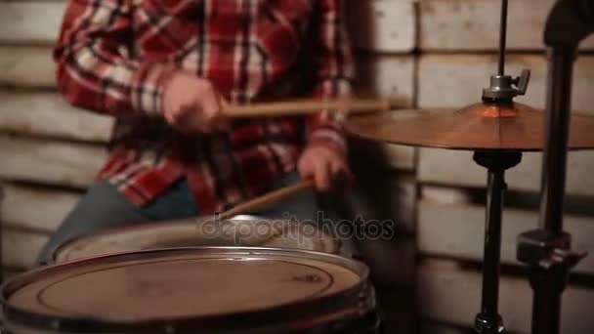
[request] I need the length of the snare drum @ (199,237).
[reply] About 38.5 centimeters
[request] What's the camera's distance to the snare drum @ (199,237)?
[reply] About 149.5 centimeters
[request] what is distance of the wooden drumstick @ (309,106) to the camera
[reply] About 159.6 centimeters
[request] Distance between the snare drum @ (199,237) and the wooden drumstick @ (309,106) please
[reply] About 25.9 centimeters
